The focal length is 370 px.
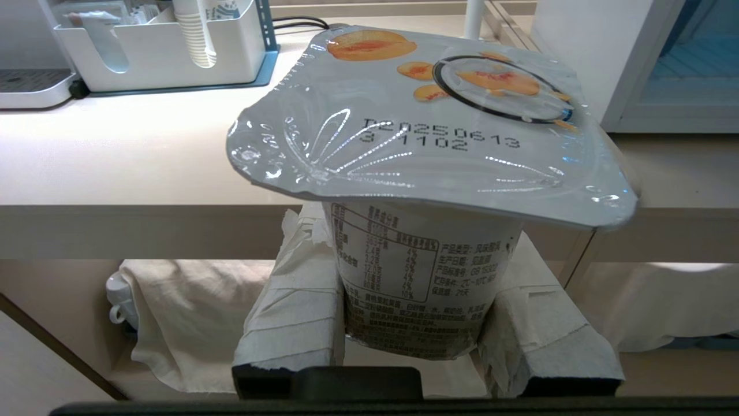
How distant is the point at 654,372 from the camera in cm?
75.1

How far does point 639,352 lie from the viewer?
2.512ft

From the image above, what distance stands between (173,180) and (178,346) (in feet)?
1.615

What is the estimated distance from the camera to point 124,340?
81.1cm

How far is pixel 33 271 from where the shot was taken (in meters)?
0.610

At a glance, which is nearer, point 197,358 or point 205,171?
point 205,171

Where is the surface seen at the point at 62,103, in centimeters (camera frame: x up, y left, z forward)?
(17.4, 49.9, 60.5)

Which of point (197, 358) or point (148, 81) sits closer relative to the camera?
point (148, 81)

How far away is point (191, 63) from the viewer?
0.602 metres

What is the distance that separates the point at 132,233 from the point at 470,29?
67.0 cm

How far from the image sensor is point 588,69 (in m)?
0.488

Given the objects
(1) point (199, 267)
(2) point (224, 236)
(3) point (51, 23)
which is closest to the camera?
(2) point (224, 236)

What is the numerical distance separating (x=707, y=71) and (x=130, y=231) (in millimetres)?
761

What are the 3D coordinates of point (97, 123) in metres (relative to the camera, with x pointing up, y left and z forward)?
(0.129, 0.402, 0.552)

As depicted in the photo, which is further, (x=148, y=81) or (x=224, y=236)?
(x=148, y=81)

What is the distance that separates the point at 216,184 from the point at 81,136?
259mm

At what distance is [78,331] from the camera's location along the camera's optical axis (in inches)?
27.48

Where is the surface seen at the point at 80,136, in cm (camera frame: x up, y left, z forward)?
(10.6, 40.9, 52.7)

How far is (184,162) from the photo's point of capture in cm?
46.9

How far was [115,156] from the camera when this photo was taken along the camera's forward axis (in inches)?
19.12

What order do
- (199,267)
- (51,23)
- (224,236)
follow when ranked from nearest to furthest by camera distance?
(224,236) < (51,23) < (199,267)

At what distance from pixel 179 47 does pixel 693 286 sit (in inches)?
37.48

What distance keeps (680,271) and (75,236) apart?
0.904m
